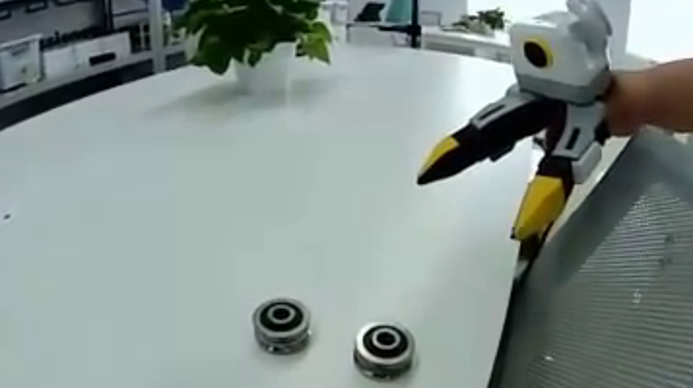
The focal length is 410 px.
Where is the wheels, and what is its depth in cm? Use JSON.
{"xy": [286, 326], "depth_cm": 28.4}
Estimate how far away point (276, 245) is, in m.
0.402
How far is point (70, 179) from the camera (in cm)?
53.4
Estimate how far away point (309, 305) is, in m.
0.331
